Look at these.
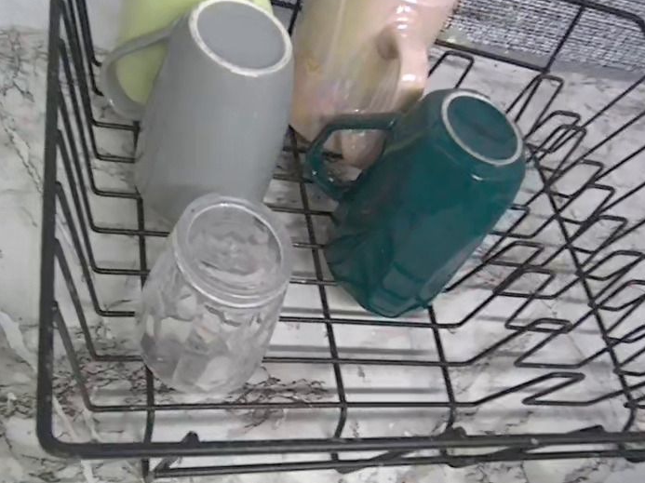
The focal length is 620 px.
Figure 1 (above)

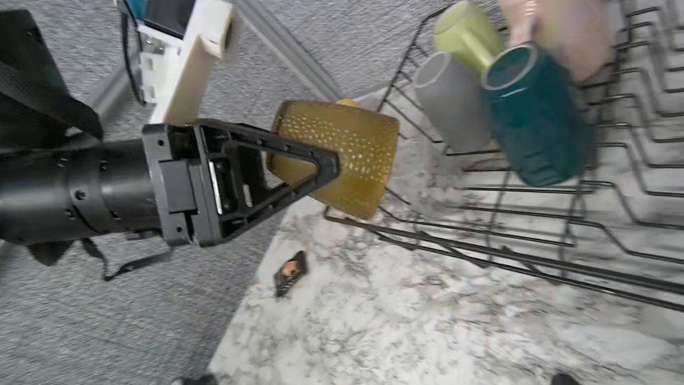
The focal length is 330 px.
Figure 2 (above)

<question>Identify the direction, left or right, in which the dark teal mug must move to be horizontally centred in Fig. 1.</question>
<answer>left</answer>
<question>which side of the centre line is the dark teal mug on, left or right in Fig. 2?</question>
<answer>right</answer>
